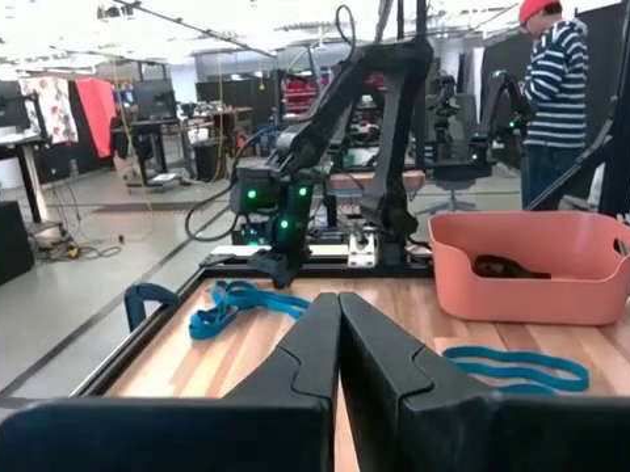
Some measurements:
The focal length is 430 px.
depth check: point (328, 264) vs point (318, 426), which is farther Point (328, 264).
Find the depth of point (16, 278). 331.6 centimetres.
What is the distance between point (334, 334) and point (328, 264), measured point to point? 77.9 centimetres.
